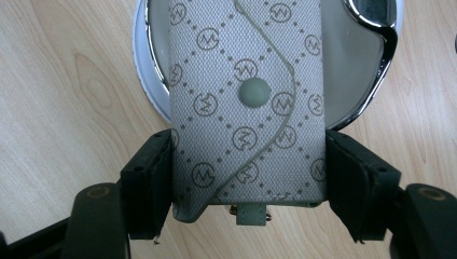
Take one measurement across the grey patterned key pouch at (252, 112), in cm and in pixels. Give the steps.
Actual span ≈ 4.9 cm
Endpoints: (171, 112), (322, 112)
Apparent span = 322 - 171 = 151 px
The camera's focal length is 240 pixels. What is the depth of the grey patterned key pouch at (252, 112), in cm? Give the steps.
Depth = focal length × actual span / apparent span = 240 × 4.9 / 151 = 7.8 cm
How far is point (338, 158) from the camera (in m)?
0.075
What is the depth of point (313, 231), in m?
0.256
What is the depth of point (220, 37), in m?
0.074
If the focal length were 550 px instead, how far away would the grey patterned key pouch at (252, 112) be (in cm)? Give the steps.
Depth = focal length × actual span / apparent span = 550 × 4.9 / 151 = 17.8 cm
